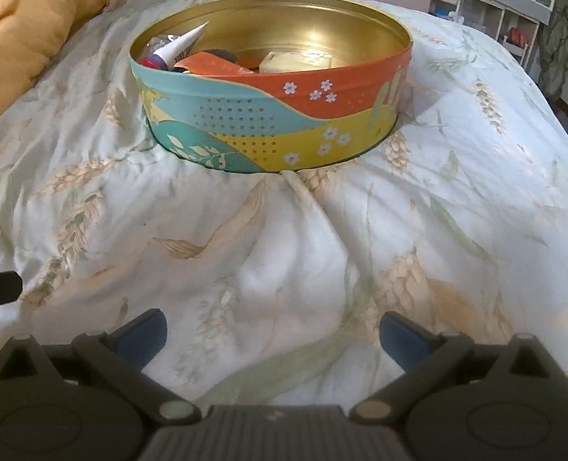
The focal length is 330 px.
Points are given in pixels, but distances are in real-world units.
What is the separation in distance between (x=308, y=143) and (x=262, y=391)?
0.170m

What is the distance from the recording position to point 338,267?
0.628ft

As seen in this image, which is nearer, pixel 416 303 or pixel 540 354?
pixel 540 354

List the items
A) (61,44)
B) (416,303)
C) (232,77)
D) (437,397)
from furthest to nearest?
(61,44)
(232,77)
(416,303)
(437,397)

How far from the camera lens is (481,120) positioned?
0.296 m

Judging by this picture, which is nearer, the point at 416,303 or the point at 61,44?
the point at 416,303

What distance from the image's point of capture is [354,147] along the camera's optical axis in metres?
0.262

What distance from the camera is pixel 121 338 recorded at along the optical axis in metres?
0.091

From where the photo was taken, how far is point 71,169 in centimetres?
25.4

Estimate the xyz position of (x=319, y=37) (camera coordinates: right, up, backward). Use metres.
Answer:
(0.047, 0.247, -0.380)

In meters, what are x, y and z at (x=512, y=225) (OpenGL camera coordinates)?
(0.167, 0.004, -0.206)

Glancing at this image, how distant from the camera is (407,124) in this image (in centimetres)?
29.5

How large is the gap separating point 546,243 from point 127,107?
0.400m

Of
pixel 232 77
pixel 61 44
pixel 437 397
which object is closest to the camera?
pixel 437 397

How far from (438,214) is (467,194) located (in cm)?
4.2

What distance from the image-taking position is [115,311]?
182 millimetres

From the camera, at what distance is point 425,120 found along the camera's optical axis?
0.298 m

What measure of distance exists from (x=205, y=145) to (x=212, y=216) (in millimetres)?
62

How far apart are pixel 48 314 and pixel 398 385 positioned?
210 millimetres

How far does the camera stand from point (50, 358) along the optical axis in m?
0.069

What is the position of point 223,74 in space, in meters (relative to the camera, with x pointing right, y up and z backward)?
(-0.041, 0.107, -0.212)

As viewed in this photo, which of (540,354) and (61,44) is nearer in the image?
(540,354)

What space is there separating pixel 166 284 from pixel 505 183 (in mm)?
271
